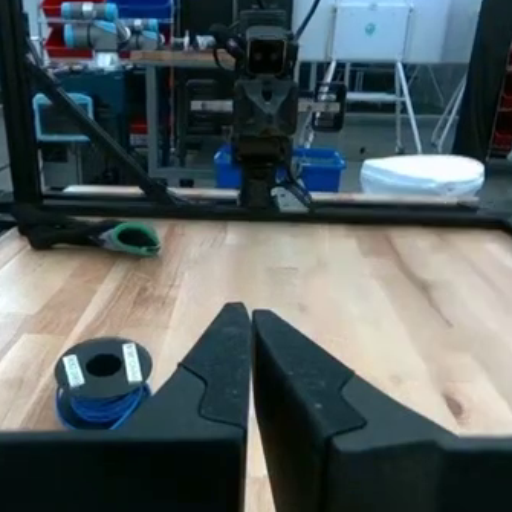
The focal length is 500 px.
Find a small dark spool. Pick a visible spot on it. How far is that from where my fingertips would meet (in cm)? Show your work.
Where the fingertips would meet: at (252, 326), depth ≈ 10.9 cm
Small dark spool: at (98, 353), depth ≈ 35.6 cm
Ahead = object depth − fingertip depth = 35.6 − 10.9 = 24.7 cm
Right of the fingertips ≈ -8.6 cm
Down from the fingertips ≈ 6.2 cm
Total distance = √(ahead² + right² + down²) = √(24.7² + (-8.6)² + 6.2²) = 26.9 cm
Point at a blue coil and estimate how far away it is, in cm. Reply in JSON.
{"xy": [101, 413], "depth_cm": 32.4}
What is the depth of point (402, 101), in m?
4.762
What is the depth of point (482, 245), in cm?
66.7
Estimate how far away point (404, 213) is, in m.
0.745
